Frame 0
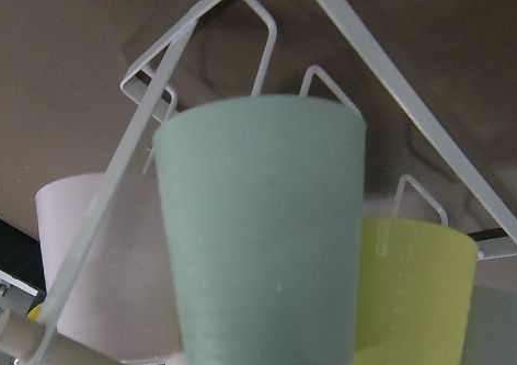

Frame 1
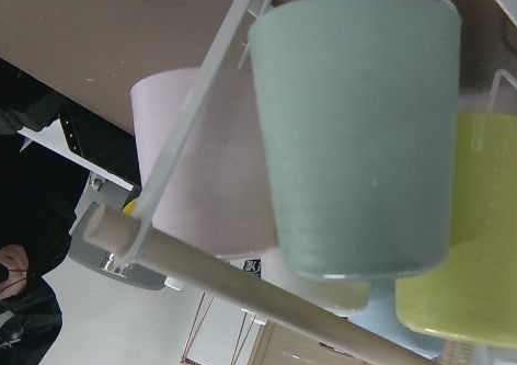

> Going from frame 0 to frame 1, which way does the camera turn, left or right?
left
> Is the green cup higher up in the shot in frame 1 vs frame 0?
yes
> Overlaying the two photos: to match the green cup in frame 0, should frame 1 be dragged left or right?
left
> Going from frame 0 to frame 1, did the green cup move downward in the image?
no
